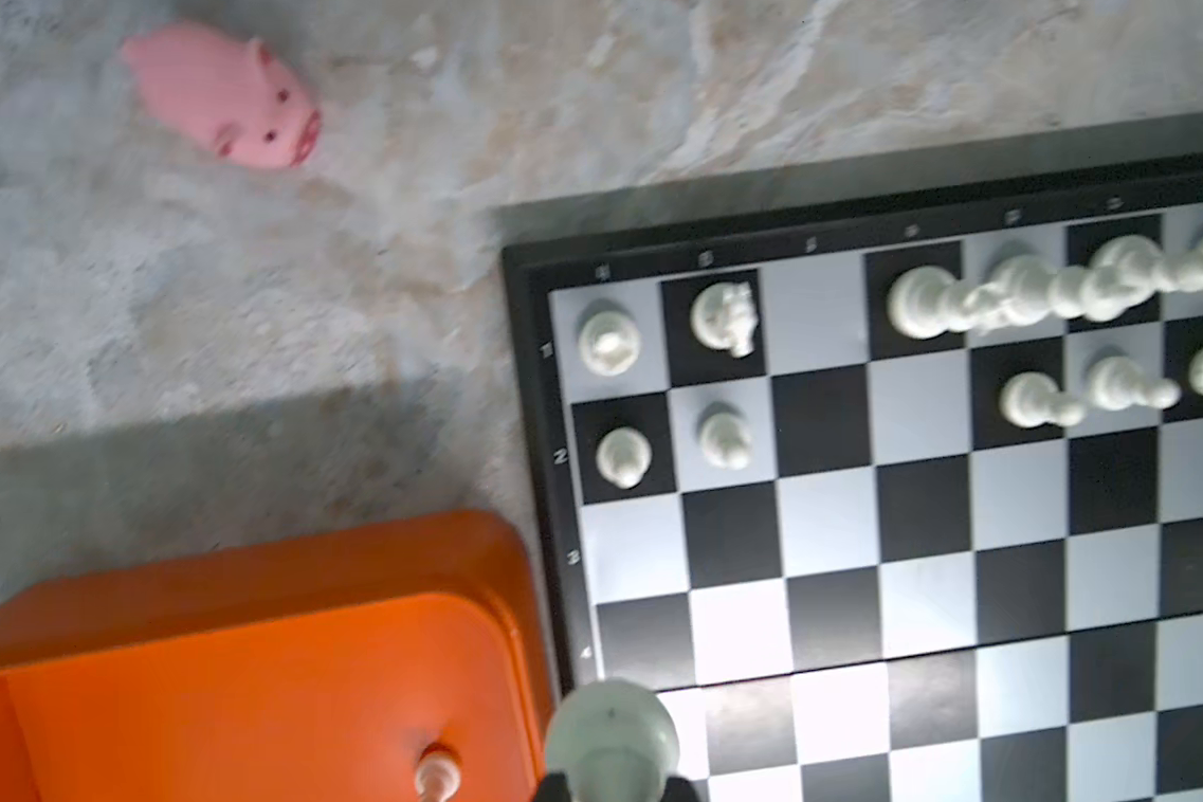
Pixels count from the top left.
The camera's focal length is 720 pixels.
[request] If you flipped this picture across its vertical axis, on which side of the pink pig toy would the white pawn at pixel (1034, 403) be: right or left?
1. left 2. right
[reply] 1.
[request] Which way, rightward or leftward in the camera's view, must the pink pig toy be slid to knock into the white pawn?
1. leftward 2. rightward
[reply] 2.
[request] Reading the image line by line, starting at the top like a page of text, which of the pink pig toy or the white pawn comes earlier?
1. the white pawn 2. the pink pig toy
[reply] 2.
